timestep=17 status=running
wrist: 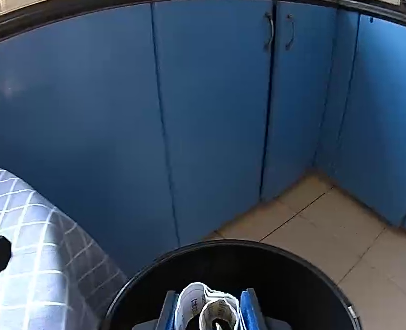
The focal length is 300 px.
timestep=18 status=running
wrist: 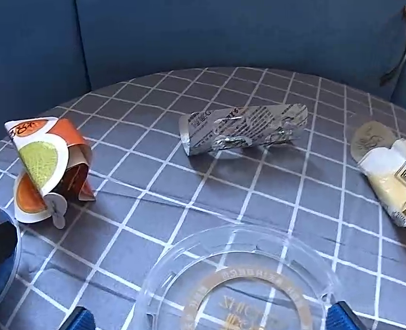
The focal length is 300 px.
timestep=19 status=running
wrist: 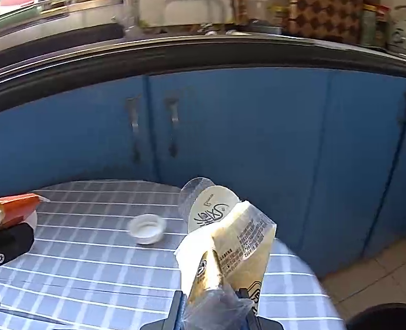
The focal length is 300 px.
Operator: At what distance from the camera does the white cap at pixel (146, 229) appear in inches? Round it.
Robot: 13 in
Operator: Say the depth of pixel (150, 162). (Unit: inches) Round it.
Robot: 20 in
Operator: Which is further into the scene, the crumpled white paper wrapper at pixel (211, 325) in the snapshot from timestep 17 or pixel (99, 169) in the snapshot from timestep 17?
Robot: pixel (99, 169) in the snapshot from timestep 17
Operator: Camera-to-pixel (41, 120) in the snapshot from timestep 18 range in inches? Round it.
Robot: 6 in
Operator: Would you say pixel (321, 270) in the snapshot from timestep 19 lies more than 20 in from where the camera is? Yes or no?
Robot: yes
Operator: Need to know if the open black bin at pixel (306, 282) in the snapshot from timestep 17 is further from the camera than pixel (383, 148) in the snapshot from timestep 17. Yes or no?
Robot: no
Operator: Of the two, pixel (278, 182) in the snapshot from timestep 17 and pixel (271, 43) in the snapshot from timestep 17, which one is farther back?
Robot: pixel (278, 182) in the snapshot from timestep 17
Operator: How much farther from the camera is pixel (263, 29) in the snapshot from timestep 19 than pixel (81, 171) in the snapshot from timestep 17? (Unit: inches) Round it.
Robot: 10 in
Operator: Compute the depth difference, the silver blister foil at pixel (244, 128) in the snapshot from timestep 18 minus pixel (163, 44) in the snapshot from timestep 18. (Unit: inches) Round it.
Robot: -4 in
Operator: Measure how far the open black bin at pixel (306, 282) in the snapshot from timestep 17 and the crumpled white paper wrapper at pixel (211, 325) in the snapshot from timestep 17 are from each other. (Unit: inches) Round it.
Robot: 7 in
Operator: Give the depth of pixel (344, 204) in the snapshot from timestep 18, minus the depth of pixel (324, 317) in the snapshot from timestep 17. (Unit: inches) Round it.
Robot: -3 in
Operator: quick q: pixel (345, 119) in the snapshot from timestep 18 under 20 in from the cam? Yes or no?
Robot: yes
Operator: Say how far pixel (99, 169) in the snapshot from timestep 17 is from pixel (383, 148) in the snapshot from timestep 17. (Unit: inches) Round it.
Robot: 36 in
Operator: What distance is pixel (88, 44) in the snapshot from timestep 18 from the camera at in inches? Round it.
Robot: 10 in
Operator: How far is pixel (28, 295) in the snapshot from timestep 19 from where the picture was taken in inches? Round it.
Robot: 9 in
